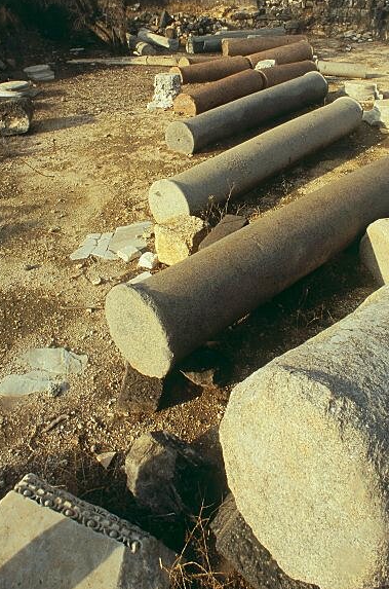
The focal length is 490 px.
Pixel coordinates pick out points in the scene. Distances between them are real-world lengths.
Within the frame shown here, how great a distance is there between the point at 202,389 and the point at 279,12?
52.5ft

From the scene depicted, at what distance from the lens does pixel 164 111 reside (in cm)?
889

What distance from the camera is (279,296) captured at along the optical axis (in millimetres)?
4201

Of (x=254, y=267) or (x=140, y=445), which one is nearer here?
(x=140, y=445)

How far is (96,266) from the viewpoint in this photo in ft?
16.4

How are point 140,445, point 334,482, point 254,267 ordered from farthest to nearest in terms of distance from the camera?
1. point 254,267
2. point 140,445
3. point 334,482

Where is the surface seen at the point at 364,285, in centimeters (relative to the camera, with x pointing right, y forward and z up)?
(155, 436, 9)

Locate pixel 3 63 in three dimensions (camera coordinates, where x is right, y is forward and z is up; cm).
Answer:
(-472, 1161, 572)

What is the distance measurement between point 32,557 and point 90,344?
6.02 feet

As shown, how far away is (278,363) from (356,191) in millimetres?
3181

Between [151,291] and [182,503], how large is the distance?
128 cm

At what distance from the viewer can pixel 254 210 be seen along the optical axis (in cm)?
576

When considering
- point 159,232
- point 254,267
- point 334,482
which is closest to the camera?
point 334,482

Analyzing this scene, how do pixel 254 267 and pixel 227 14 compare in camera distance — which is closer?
pixel 254 267

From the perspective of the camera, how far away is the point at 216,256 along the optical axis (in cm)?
373

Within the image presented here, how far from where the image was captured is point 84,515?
2.64 m

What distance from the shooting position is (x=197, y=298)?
3439 millimetres

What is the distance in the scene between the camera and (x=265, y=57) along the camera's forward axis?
32.4ft

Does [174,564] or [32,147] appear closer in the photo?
[174,564]

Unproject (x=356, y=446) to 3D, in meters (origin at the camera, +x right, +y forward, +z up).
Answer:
(0.59, 1.81, -0.54)

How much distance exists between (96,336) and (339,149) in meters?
5.06

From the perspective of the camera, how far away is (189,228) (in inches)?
186

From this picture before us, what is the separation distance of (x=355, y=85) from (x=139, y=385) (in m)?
8.12
